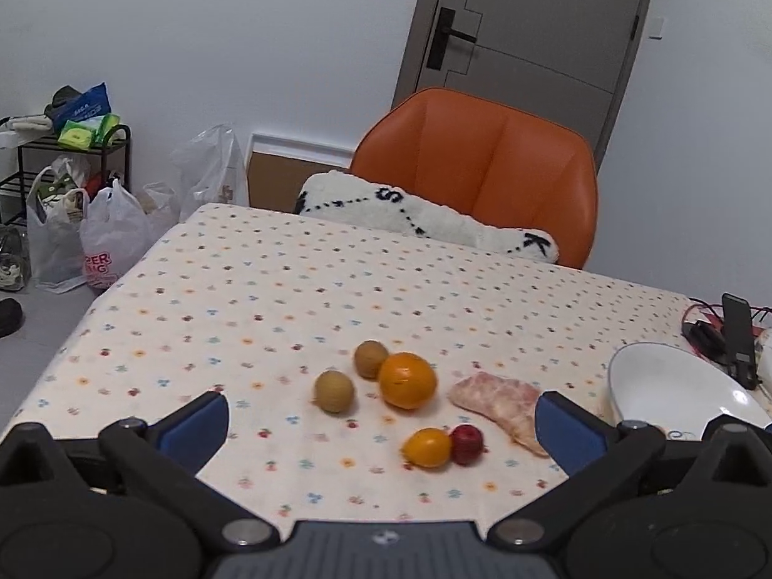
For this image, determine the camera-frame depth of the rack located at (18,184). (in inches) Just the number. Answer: 62.0
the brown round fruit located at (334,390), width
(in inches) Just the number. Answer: 1.0
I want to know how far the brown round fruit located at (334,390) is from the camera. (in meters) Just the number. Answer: 0.285
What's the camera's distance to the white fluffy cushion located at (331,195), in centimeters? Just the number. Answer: 82.5
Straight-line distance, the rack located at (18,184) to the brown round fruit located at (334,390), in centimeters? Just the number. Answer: 212.8
